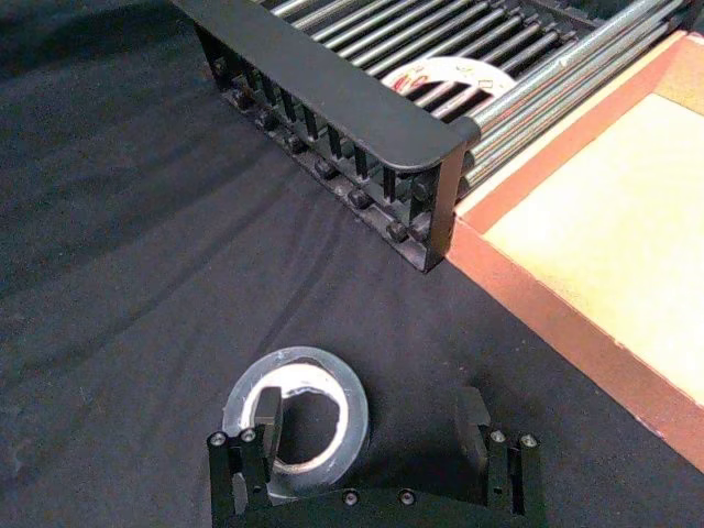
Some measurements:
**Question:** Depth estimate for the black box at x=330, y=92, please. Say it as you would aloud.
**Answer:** Eighteen centimetres

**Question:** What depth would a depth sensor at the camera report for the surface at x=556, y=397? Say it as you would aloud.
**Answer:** Nineteen centimetres

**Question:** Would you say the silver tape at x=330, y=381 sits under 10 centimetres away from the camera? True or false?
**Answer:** False

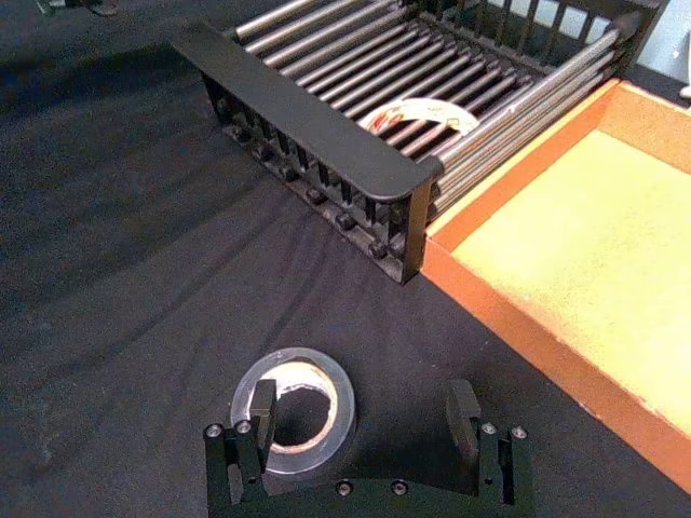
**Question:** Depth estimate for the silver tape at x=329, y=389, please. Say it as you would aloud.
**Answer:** Twenty-one centimetres

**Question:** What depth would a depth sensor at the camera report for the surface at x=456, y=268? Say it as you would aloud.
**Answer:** Twenty-three centimetres

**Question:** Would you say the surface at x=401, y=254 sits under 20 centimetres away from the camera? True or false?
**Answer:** False

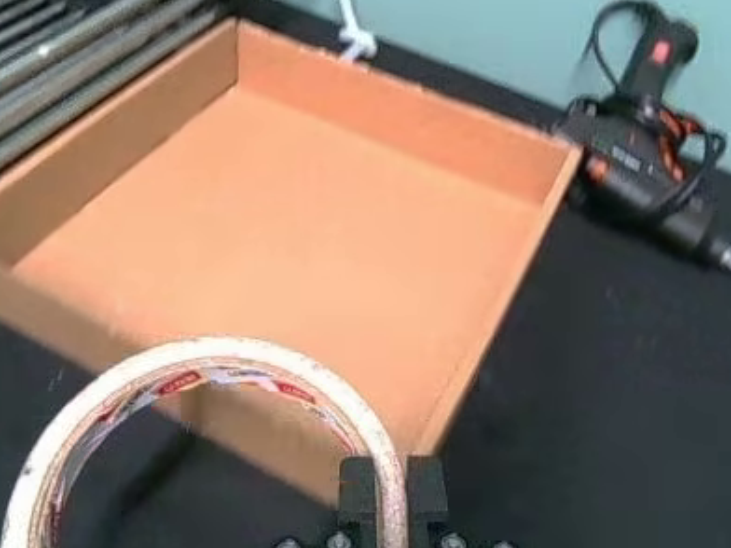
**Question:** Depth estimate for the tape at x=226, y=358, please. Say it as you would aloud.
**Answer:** Nineteen centimetres

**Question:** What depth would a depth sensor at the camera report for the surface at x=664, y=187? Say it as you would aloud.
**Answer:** Thirty-five centimetres

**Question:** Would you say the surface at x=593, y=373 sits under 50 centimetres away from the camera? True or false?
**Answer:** True

